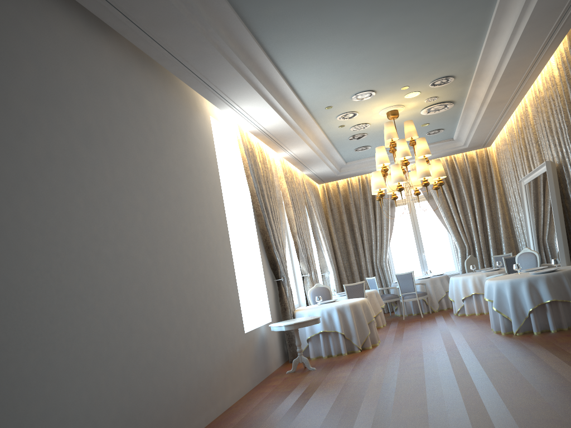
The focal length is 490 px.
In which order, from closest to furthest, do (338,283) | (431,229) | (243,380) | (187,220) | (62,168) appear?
1. (62,168)
2. (187,220)
3. (243,380)
4. (338,283)
5. (431,229)

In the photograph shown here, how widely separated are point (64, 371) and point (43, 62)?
242 cm

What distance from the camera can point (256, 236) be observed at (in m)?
8.62

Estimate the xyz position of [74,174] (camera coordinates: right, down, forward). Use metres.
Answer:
(-1.74, -0.33, 4.09)

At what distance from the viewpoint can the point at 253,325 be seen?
327 inches

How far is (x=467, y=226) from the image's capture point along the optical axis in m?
13.7

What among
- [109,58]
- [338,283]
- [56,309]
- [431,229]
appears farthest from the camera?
[431,229]

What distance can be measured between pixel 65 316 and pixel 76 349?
0.26 meters

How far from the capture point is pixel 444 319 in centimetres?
1057

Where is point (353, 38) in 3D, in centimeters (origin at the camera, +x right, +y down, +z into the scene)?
(88, -228, 642)

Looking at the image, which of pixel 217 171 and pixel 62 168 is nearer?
pixel 62 168

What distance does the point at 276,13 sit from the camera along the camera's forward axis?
548cm

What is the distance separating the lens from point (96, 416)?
3.75m

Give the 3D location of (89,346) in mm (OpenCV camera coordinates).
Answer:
(-1520, 1027, 3834)

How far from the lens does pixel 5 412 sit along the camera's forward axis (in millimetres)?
2982

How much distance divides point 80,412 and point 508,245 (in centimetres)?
1236

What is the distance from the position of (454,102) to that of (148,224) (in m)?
7.26

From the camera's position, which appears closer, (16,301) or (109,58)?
(16,301)

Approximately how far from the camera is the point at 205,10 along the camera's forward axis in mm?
5010

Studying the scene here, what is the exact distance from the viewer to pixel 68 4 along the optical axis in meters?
4.50

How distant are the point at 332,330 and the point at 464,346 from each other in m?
2.16

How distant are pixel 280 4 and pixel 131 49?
5.65 feet

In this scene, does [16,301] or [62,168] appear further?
[62,168]
